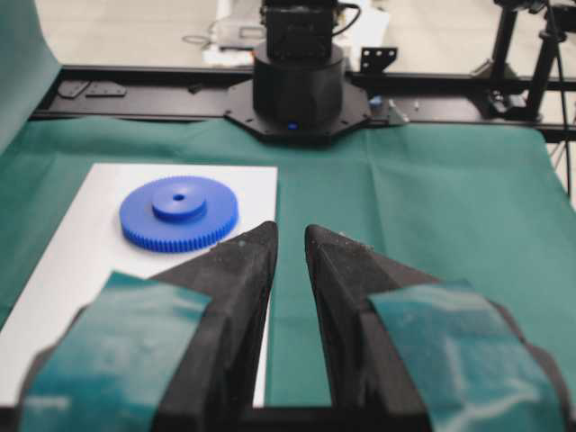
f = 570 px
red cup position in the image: Not found.
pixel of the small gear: [177, 211]
